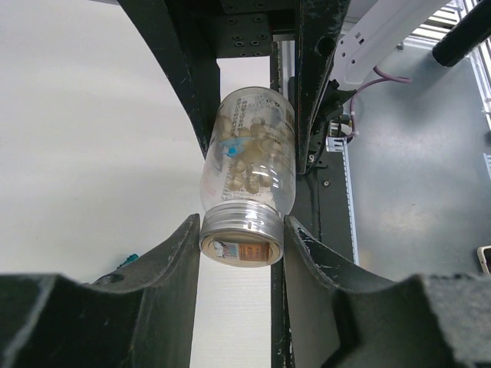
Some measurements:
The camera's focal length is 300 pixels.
The left/right gap between the gripper fingers and the translucent vial near (248,179) measures 0.2 centimetres right.
The forward offset of the translucent vial near (248,179) from the gripper's fingertips along the approach axis is 1.1 centimetres.
